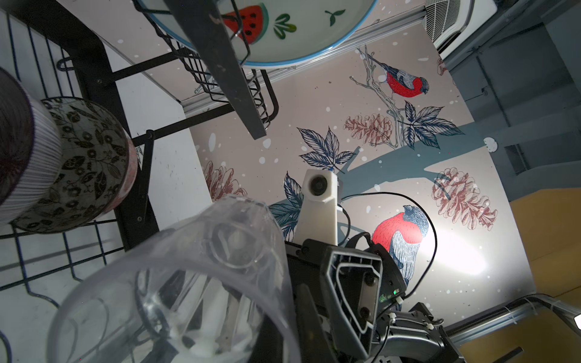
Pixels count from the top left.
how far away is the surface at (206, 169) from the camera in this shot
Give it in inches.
Maybe 29.5 in.
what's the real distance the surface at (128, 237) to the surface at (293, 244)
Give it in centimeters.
22.8 cm
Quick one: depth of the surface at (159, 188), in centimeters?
42.2 cm.
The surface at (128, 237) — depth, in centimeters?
The depth is 27.5 cm.
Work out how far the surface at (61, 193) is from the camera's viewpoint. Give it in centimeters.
It's 21.4 cm away.
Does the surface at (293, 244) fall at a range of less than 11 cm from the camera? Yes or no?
no
